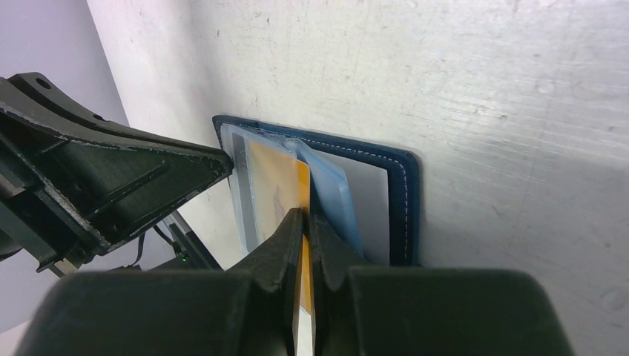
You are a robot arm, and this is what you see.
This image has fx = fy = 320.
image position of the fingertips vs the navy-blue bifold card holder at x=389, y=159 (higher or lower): Lower.
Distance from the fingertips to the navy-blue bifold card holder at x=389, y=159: 5.7 cm.
